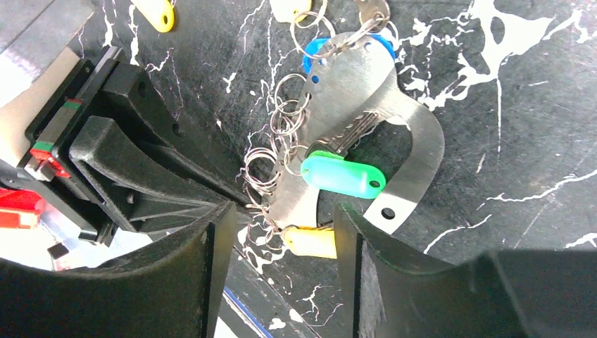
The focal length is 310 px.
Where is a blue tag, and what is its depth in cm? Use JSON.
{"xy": [312, 48], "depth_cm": 15.8}
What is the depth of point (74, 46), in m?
0.287
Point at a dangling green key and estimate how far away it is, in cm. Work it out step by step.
Location: (341, 176)
Opposite edges: (302, 163), (382, 189)
Apparent span = √((382 - 302)² + (189 - 163)²) = 84 px
Physical span ≈ 4.7 cm
Depth = focal length × physical span / apparent span = 310 × 4.7 / 84 = 17.3 cm
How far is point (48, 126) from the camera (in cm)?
12.8
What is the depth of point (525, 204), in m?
0.134
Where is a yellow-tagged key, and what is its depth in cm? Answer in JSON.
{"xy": [308, 241], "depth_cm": 21.1}
